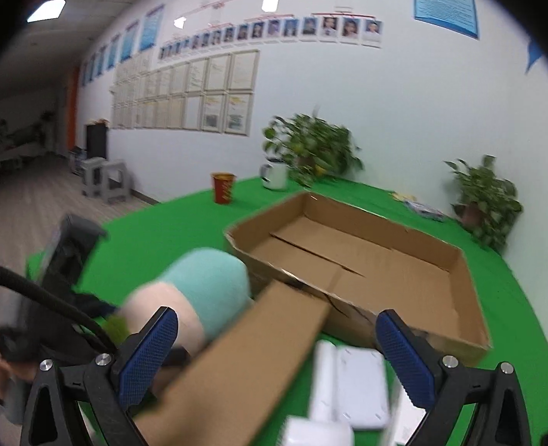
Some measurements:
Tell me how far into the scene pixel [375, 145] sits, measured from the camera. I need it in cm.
Roughly 116.3 centimeters from the viewpoint.
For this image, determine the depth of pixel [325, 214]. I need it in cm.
60.6 centimeters, roughly.
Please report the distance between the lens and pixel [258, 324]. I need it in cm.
25.1 centimeters, roughly.
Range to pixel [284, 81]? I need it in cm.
About 128.1 centimeters from the camera.
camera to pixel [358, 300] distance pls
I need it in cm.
Somewhere near 37.9 centimeters.
